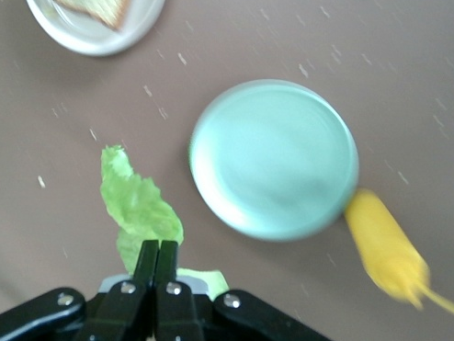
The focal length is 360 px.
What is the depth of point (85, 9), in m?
0.460
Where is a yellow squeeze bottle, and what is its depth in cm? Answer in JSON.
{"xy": [394, 265], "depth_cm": 30.8}
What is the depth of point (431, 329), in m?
0.461
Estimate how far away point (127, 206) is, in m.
0.224
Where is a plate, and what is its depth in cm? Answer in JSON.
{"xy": [273, 158], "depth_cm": 46.0}
